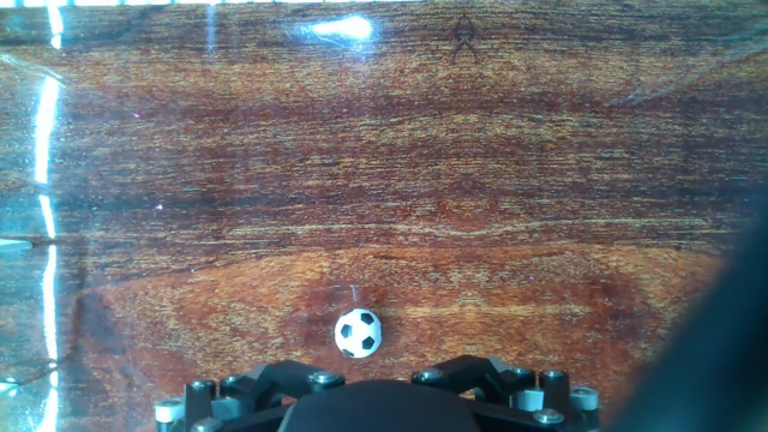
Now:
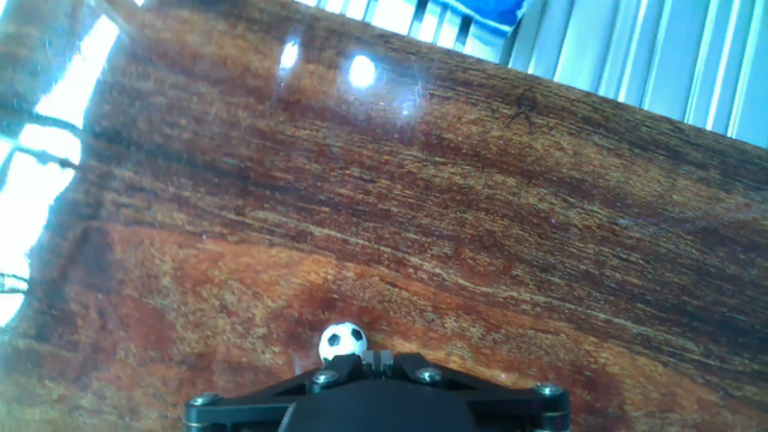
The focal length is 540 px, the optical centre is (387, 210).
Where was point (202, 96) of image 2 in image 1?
[140, 134]
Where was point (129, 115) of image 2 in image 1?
[78, 177]
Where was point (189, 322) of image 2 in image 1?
[207, 354]
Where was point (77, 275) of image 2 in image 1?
[89, 344]
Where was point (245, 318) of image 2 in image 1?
[259, 334]
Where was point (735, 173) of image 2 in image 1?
[698, 33]
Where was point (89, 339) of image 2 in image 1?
[122, 399]
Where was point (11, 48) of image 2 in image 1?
out of view
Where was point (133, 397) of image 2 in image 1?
out of view
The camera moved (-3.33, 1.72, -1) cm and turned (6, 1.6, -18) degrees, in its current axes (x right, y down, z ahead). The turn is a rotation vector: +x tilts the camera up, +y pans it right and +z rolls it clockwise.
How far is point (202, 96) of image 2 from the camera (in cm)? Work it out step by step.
Same point in image 1: (140, 134)
Lens distortion: small
Corrected for the turn = (140, 134) rotated by (-6, -1.6, 18) degrees = (153, 115)
Disparity in x = 153 − 202 = -49 px
Pixels from centre = 153 − 387 = -234 px
Depth = (focal length × move right − pixels from centre × move ahead) / disparity = (540 × (-3.33) − (-234) × (-1)) / (-49) = (-1798.2 − 234) / (-49) = -2032.2 / (-49) = 41.5 cm
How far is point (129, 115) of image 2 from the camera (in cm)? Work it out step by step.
Same point in image 1: (78, 177)
Lens distortion: small
Corrected for the turn = (78, 177) rotated by (-6, -1.6, 18) degrees = (78, 136)
Disparity in x = 78 − 129 = -51 px
Pixels from centre = 78 − 387 = -309 px
Depth = (focal length × move right − pixels from centre × move ahead) / disparity = (540 × (-3.33) − (-309) × (-1)) / (-51) = (-1798.2 − 309) / (-51) = -2107.2 / (-51) = 41.3 cm
